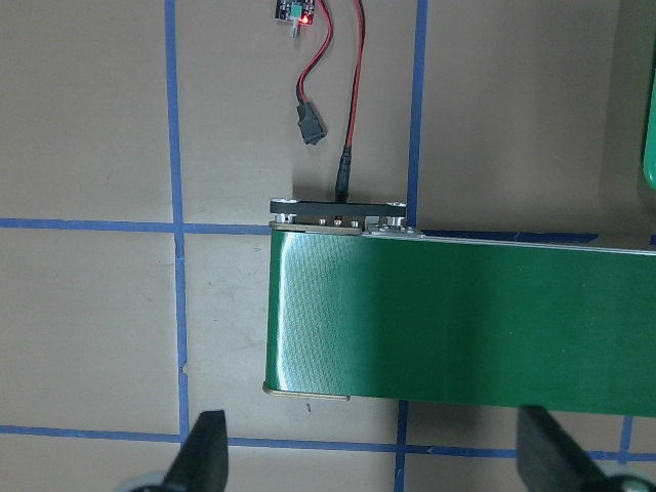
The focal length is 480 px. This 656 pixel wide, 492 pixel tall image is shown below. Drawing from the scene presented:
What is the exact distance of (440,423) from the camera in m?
0.515

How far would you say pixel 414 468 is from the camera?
525 mm

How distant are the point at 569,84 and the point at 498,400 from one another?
0.993ft

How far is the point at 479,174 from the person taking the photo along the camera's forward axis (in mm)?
469

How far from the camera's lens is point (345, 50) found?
45.4 cm

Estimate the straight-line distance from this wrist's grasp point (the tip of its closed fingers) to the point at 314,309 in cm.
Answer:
26.3

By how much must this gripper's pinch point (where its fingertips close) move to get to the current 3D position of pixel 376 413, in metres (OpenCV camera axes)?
(0.037, 0.122, 0.356)

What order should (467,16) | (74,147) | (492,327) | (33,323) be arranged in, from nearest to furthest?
(492,327) < (467,16) < (74,147) < (33,323)

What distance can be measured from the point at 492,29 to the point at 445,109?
0.083m

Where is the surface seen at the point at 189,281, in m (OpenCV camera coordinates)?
(-0.149, 0.035, 0.500)

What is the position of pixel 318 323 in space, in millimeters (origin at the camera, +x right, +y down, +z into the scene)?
(-11, 67, 423)

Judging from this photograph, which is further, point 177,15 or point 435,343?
point 177,15

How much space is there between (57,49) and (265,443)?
0.460m

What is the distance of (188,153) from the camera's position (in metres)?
0.477

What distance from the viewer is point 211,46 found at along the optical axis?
45.8 centimetres

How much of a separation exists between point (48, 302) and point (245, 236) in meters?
0.228

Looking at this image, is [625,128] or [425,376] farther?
[625,128]

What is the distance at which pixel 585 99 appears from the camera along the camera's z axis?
0.453m

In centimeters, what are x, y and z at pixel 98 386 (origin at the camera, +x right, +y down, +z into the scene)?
(-25.6, 15.4, 52.5)

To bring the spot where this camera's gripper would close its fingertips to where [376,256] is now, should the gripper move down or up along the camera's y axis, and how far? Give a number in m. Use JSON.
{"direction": "up", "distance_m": 0.050}

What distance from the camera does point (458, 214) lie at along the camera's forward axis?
47.6 cm

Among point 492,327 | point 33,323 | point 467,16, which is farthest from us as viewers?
point 33,323

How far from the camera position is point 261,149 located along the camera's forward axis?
0.473 meters

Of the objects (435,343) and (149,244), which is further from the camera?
(149,244)

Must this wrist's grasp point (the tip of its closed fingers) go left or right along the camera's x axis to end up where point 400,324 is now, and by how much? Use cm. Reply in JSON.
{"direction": "right", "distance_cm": 4.9}

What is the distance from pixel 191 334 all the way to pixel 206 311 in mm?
32

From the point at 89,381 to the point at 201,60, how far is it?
0.364 metres
